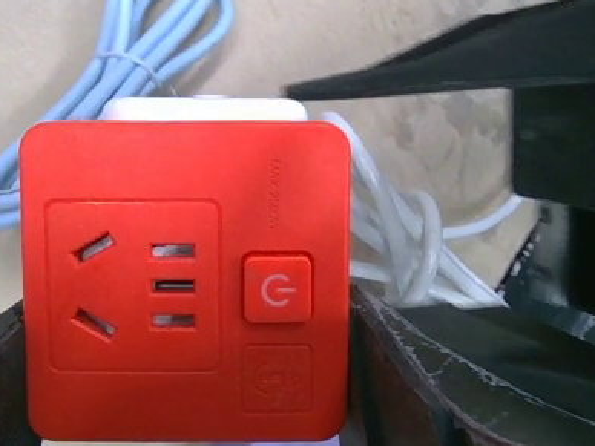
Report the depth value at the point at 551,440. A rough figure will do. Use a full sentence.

Looking through the camera, the point at 551,440 is about 8 centimetres away.

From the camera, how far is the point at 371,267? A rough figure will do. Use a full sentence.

Measured from the camera, the point at 371,267 is 35 centimetres away.

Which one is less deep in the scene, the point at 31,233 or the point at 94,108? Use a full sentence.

Out of the point at 31,233 and the point at 94,108, closest to the camera is the point at 31,233.

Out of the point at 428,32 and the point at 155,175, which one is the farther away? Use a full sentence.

Of the point at 428,32 and the point at 155,175, the one farther from the camera is the point at 428,32.

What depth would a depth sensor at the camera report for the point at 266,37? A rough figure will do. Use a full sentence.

The picture puts the point at 266,37 at a depth of 34 centimetres.

